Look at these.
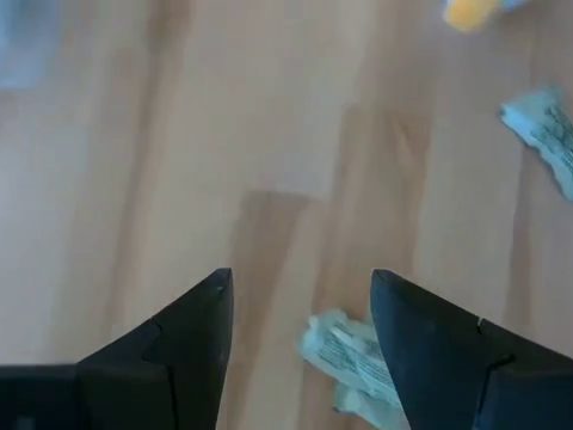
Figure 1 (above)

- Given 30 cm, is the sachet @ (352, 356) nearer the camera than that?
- yes
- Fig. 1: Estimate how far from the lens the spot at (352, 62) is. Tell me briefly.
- Estimated at 19.7 cm.
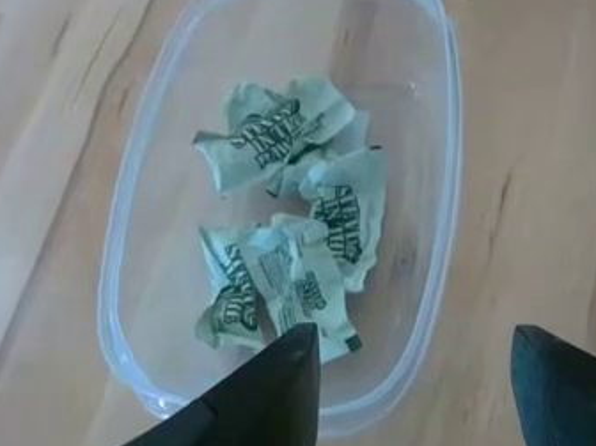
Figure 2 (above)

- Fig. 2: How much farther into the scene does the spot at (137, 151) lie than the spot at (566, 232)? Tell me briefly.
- Looks like 6.5 cm.
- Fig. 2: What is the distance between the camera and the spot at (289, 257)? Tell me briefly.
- 18.4 cm from the camera.
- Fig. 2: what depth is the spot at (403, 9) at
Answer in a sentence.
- It's 23.4 cm away.
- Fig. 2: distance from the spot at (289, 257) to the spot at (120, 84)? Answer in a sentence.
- I get 12.8 cm.
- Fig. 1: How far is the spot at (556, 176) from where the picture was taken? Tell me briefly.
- 18.4 cm.
